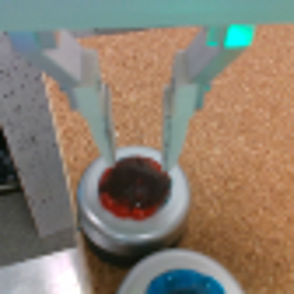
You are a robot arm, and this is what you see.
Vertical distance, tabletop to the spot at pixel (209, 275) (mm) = 38
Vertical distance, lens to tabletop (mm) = 216
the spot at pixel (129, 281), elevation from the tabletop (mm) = 38
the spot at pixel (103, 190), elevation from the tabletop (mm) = 41
